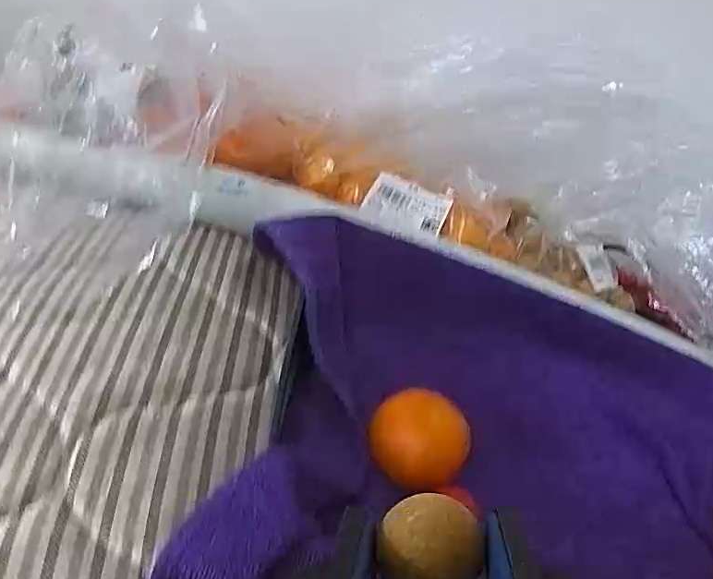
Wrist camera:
**Determine the additional camera distance of the spot at [111, 9] over the spot at [91, 354]. Measure in cm.**
6.2 cm

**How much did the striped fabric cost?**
Can't tell from the photo.

**What is the Euclidean distance between the spot at [35, 416] and the point at [428, 548] (cm)?**
16.3 cm

**From the camera, how far is the spot at [35, 416] (cm)?**
18.9 cm

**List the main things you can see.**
Orange fruit, round brownish object, partly hidden red item, purple cloth, striped fabric, labelled clear plastic bags, gripper

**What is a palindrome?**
A palindrome is a word or phrase that reads the same forwards and backwards, such as "level".

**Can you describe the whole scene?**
A gripper at the bottom of the view holds a round brownish object above a purple cloth, where an orange fruit and a partly hidden red item lie. To the left is a striped, quilted fabric. Along the back, behind a pale edge, are clear plastic bags with orange, brown and red contents and white labels.

